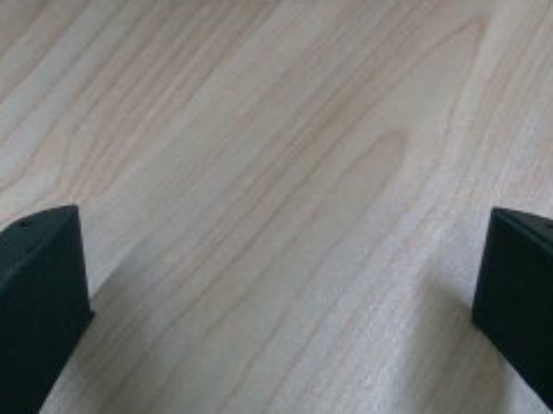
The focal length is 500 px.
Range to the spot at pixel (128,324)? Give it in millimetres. approximately 97 mm
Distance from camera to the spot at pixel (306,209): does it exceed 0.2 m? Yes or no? no
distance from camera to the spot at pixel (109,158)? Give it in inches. approximately 4.6 in
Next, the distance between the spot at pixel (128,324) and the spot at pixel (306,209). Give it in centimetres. approximately 4.5 cm
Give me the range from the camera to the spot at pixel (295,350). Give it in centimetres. approximately 9.7 cm
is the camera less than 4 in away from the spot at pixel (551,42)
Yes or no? no
